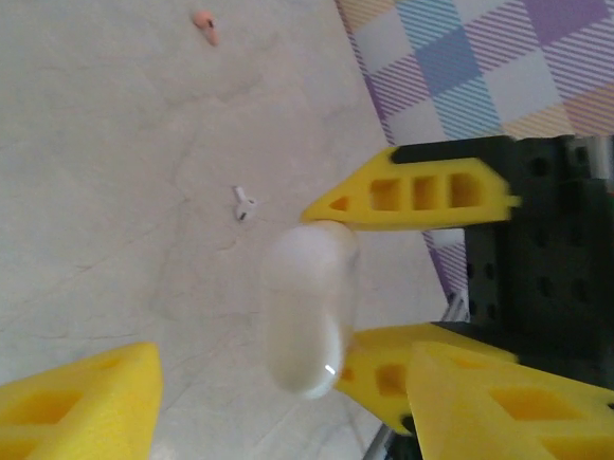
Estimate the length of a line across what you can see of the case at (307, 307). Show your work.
Actual span ~ 4.4 cm
Edges: (303, 396), (312, 223)
Span in the image = sqrt((312 - 303)**2 + (396 - 223)**2) = 173 px
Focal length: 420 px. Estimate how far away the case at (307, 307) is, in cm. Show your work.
Depth = focal length * actual span / span in the image = 420 * 4.4 / 173 = 10.7 cm
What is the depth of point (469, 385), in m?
0.072
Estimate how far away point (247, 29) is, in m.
0.461
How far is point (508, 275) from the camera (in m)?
0.156
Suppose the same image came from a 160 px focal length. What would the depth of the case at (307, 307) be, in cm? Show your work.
Depth = focal length * actual span / span in the image = 160 * 4.4 / 173 = 4.1 cm
